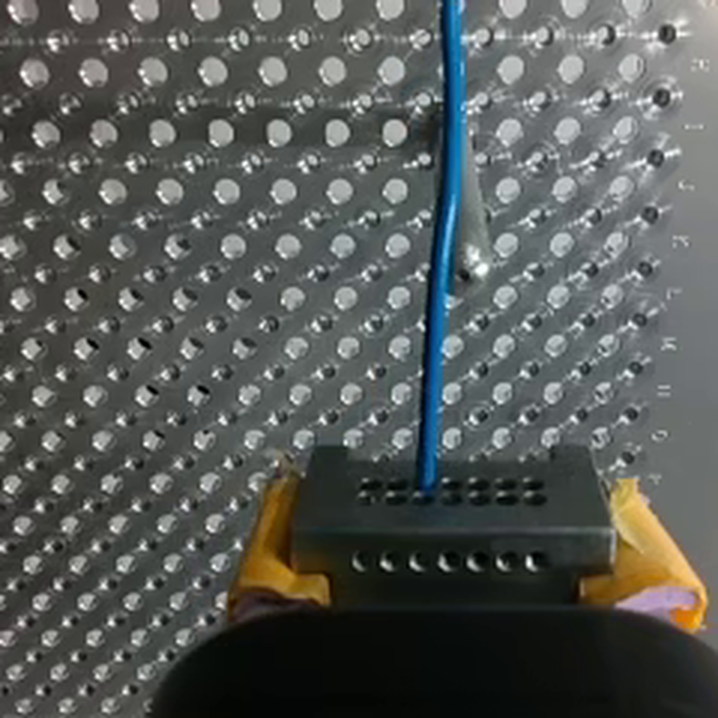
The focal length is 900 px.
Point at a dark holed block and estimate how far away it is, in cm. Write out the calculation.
Position in the image: (489, 542)
Edges: (294, 526), (611, 526)
Size in the image = 611 - 294 = 317 px
Physical size: about 4.1 cm
Depth = focal length * physical size / size in the image = 900 * 4.1 / 317 = 11.6 cm
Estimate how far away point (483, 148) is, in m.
0.314
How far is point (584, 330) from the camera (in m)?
0.343
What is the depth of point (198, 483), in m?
0.372
